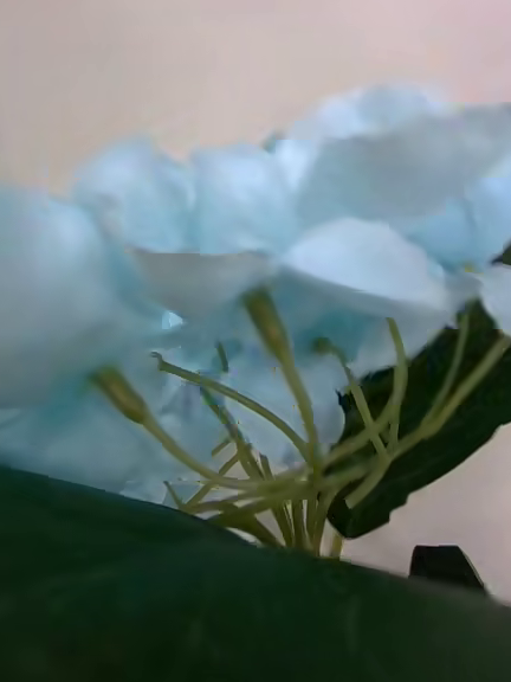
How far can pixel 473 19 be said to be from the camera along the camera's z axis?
138 mm

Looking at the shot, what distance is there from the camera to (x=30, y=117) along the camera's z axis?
15.0 cm

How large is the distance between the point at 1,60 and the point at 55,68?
0.017 m

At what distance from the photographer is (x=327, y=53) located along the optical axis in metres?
0.142

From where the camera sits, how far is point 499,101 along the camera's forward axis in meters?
0.142

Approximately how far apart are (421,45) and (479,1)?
0.020m

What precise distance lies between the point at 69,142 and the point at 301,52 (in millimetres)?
81

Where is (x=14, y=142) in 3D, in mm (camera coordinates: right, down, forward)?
(-80, -66, 151)

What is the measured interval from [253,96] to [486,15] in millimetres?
74

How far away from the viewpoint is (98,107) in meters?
0.149

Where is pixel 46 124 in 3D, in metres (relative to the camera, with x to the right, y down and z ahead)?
(-0.069, -0.071, 0.150)

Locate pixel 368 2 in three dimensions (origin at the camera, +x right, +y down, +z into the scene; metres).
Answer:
(0.034, -0.103, 0.138)

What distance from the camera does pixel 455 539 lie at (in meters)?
0.168

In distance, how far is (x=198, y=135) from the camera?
5.88 inches

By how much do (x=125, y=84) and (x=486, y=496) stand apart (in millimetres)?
186

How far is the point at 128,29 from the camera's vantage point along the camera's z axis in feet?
0.474

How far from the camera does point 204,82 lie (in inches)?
5.76
